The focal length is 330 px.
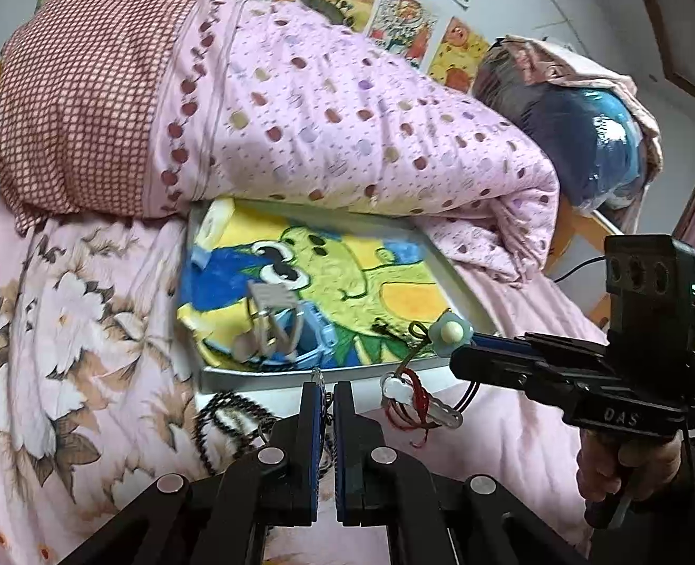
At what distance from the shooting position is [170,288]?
0.26 meters

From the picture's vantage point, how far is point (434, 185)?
0.40 meters

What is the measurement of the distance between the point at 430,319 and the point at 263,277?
207 millimetres

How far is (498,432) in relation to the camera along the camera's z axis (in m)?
0.29

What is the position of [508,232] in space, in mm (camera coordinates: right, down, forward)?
(301, -98, 546)

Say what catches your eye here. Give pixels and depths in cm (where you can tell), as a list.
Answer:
- frog-print towel (347,281): 38.9 cm
- floral bedsheet (30,322)
- rolled pink dotted quilt (347,128): 33.8 cm
- shallow grey tray (257,375): 21.7 cm
- black bead string (226,422)

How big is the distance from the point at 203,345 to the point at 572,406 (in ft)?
0.76

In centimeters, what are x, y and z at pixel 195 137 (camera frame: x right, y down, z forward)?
(-14.3, -14.4, 26.8)

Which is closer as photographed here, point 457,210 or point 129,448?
point 129,448

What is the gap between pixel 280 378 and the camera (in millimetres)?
228

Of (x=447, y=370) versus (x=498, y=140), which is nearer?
(x=447, y=370)

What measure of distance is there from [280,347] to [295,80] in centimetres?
30.2

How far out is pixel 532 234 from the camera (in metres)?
0.53

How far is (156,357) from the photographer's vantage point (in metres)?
0.20

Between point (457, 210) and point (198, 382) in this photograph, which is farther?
point (457, 210)

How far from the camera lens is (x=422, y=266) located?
489 mm

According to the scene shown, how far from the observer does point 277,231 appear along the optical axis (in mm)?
407

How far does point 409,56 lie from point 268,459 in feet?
4.32
